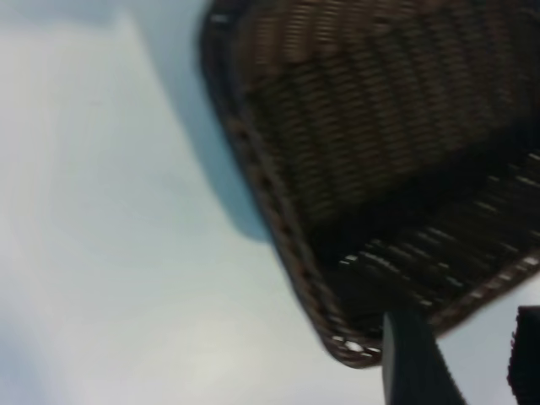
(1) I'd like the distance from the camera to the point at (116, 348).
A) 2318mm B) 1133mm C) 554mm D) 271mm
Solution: D
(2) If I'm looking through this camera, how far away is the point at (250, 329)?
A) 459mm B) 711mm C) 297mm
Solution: C
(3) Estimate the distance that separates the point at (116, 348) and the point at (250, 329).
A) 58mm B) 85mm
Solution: B
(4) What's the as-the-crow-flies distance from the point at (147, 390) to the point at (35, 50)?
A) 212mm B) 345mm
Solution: A
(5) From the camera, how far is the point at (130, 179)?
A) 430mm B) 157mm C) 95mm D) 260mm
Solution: D
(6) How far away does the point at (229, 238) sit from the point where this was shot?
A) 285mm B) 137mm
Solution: A
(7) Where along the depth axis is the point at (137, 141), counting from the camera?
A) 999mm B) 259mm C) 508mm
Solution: B
